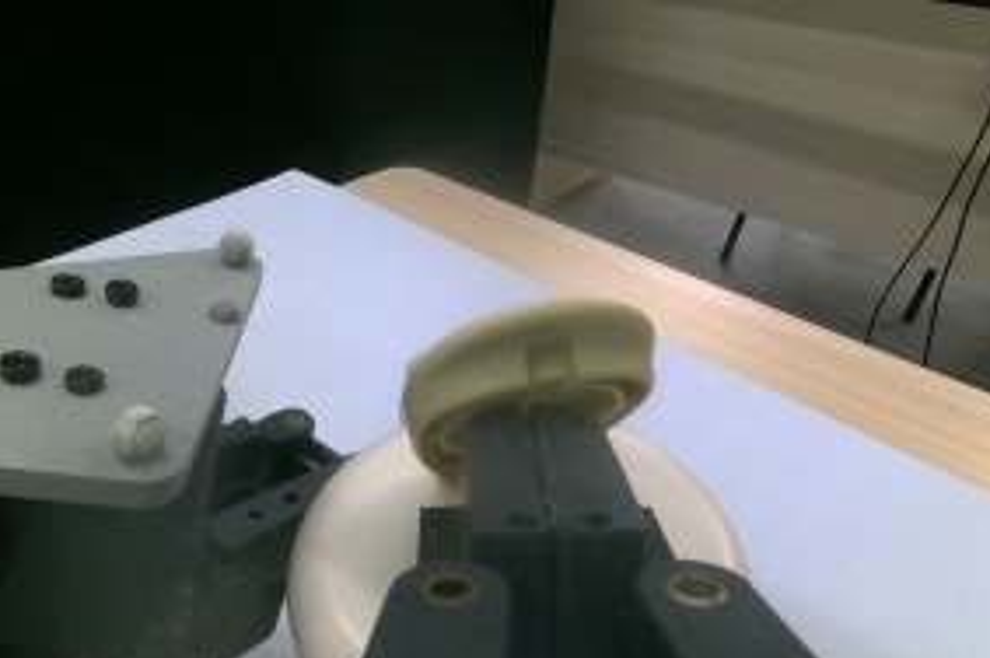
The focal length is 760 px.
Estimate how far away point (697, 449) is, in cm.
31.1
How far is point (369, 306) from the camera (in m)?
0.40
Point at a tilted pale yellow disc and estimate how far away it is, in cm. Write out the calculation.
Pixel: (529, 369)
Opposite edges: (408, 419), (653, 337)
Span in pixels = sqrt((653 - 408)^2 + (419 - 337)^2) = 258 px
Physical span ≈ 3.5 cm
Distance = focal length * physical span / span in pixels = 760 * 3.5 / 258 = 10.3 cm
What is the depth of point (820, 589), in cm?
25.7
